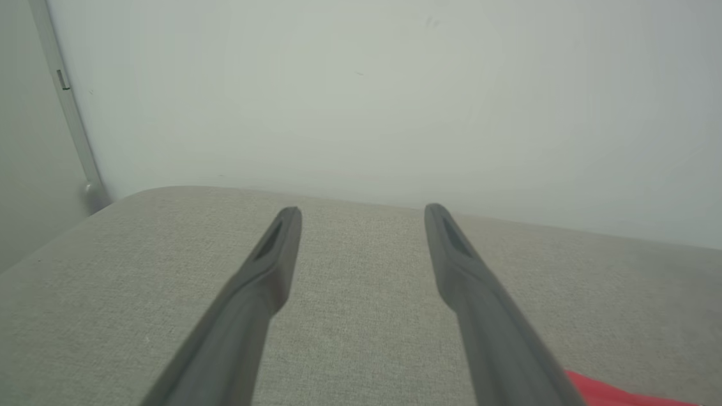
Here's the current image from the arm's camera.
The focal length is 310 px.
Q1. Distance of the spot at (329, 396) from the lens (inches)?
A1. I'd say 8.4in.

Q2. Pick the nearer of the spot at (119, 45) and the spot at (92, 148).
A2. The spot at (119, 45), it seems.

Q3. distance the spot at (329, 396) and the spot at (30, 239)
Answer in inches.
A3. 27.4in

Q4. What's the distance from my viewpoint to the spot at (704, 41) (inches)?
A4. About 17.6in.

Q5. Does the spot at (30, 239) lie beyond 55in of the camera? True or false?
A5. false

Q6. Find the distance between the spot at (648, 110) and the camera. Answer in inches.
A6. It's about 20.0in away.

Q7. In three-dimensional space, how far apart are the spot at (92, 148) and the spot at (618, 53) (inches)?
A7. About 40.8in, straight-line.

